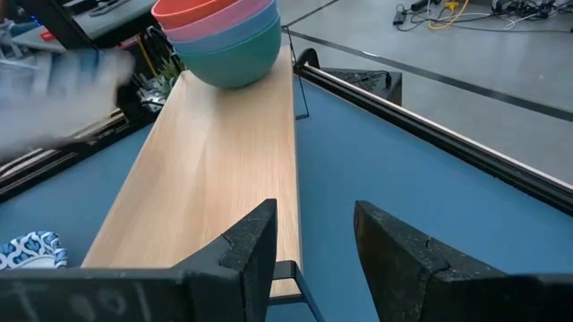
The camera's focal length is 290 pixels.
Query: What distance along the pointing axis separates the jaws from the top bowl at (185, 13)?
Result: Estimated 25.9 centimetres.
Query: Need to align with the top bowl at (185, 13): what's my horizontal and vertical correction?
Result: You'd go 12.6 centimetres to the left and 9.8 centimetres up.
